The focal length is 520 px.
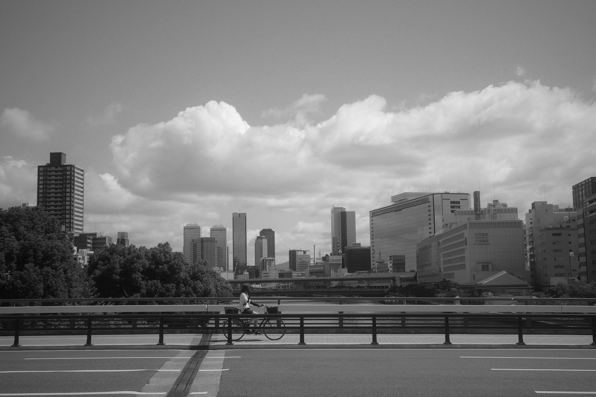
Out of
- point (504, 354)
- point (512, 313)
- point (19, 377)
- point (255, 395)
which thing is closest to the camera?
point (255, 395)

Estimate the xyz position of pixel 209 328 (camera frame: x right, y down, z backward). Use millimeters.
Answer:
(-2987, 4383, -17632)

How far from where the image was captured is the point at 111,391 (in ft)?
33.8

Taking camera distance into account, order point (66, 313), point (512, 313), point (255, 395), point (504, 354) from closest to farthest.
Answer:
point (255, 395) < point (504, 354) < point (512, 313) < point (66, 313)

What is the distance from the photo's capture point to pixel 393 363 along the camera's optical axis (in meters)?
13.4

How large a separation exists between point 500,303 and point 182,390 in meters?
60.1

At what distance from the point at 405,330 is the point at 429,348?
14.4 feet

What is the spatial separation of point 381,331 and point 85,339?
11.2 meters

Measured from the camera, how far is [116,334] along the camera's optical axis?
2069 cm

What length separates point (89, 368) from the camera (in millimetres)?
12844

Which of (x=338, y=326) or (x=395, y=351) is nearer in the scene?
(x=395, y=351)

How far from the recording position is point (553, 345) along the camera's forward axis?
16894 millimetres

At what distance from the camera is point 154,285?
5357 centimetres

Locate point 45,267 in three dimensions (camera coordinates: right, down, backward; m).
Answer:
(-18.83, 5.17, -39.38)

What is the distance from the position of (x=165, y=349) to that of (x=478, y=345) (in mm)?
9907

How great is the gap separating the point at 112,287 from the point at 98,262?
3447 millimetres

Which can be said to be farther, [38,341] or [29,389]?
[38,341]

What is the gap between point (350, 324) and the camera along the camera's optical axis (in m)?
20.4

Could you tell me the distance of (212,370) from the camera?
12.5 meters

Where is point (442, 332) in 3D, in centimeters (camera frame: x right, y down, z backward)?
(570, 530, -2046)

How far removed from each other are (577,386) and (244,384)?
270 inches

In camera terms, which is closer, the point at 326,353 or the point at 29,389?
the point at 29,389

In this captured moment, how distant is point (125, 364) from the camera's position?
13.5m
